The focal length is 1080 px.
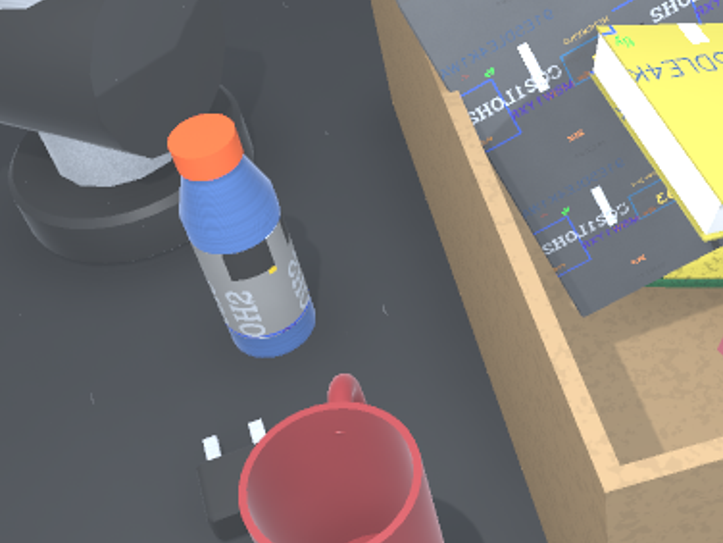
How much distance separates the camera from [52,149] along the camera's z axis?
606mm

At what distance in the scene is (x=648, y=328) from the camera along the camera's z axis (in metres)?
0.510

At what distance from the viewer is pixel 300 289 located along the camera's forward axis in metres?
0.536

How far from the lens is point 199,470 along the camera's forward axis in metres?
0.484

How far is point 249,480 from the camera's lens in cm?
38.5

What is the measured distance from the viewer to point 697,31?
0.386 m

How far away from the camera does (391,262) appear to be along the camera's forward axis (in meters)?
0.578
